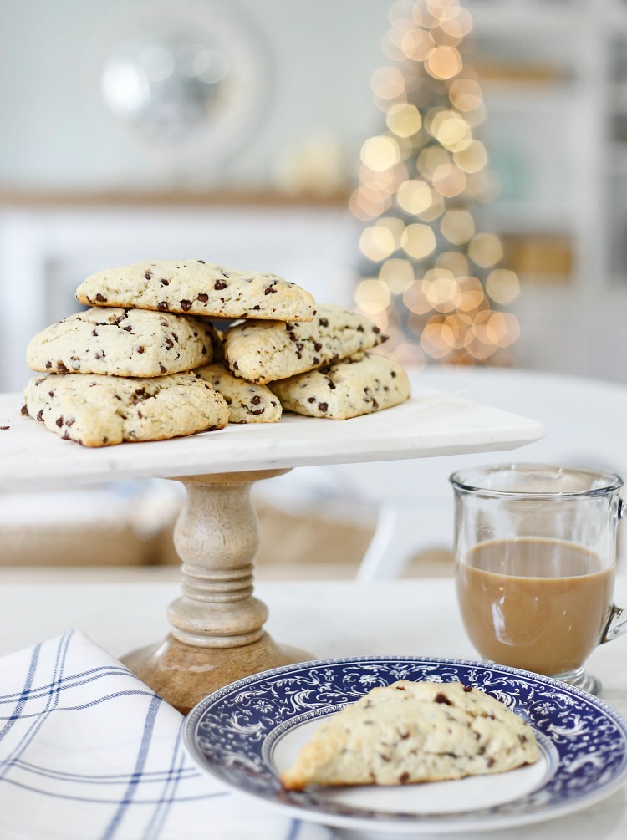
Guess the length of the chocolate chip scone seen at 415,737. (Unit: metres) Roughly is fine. 0.11 metres.
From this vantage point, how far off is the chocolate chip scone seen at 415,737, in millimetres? 623 millimetres.
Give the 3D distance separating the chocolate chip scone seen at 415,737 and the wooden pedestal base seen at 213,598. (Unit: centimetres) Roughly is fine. 19 centimetres.
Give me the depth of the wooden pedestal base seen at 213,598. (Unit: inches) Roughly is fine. 31 inches.
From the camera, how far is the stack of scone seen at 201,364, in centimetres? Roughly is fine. 75 centimetres.
